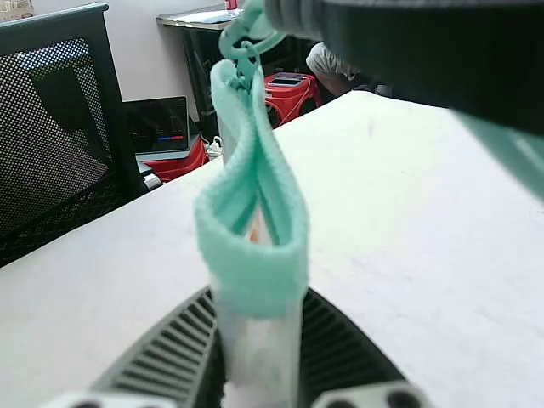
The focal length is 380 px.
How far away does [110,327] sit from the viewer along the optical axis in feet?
1.026

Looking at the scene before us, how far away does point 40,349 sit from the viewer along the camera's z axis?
0.304m

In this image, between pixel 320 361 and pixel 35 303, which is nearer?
pixel 320 361

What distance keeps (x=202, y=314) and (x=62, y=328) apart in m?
0.270

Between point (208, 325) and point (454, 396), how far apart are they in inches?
8.28

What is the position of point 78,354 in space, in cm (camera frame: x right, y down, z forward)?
(-15.0, 11.6, 29.7)

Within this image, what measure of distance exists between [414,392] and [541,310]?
274 millimetres

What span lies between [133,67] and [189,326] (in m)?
2.533

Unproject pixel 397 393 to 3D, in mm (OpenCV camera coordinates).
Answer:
(25, 38, 76)

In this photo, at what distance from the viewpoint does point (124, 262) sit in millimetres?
372

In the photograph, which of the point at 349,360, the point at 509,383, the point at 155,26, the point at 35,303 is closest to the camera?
the point at 349,360

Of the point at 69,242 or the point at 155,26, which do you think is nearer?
the point at 69,242

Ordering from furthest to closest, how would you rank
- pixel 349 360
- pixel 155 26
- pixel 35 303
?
pixel 155 26 → pixel 35 303 → pixel 349 360

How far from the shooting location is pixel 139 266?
0.365 metres

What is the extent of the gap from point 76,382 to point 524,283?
34.9 cm

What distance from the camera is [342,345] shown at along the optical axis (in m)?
0.099

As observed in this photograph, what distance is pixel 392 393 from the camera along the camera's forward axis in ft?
0.250

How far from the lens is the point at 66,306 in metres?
0.337

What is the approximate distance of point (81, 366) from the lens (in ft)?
0.944

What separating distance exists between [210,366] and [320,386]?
0.090 feet

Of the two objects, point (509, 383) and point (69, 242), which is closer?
point (509, 383)

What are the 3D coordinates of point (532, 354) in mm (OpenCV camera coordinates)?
(175, 102, 258)

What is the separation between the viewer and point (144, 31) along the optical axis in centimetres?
231.0
